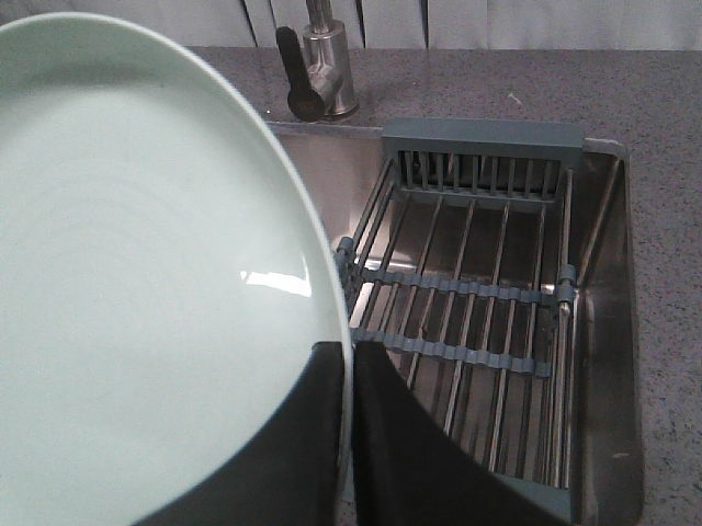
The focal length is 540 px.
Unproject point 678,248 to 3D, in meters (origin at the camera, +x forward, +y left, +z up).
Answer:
(0.397, -0.238, -0.001)

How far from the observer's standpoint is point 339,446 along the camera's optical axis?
3.60 inches

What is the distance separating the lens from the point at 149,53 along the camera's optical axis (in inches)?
5.32

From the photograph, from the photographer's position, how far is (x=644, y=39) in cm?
60.1

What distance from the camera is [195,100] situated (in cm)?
14.2

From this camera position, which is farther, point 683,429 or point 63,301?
point 683,429

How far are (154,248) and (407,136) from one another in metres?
0.432

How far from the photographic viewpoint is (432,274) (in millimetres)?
545

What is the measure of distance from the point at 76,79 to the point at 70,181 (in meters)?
0.028

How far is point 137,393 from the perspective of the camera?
0.485 ft

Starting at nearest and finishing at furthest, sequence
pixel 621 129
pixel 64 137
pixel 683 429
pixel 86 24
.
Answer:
pixel 86 24, pixel 64 137, pixel 683 429, pixel 621 129

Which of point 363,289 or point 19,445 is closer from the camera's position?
point 19,445

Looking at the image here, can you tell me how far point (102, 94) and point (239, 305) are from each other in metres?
0.070

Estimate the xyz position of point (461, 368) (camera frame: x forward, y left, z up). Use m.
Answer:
(0.446, -0.091, -0.101)

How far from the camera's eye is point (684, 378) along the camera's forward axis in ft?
1.080

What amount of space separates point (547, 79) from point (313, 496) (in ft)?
1.942

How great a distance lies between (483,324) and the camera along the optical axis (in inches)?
18.72

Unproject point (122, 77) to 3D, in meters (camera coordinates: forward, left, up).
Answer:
(0.146, 0.061, 0.045)

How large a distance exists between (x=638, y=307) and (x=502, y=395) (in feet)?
0.386

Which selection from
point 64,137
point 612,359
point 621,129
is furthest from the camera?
point 621,129

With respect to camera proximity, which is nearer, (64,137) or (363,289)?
(64,137)

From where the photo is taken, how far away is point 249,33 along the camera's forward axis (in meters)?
0.756

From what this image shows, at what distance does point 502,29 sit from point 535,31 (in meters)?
0.037
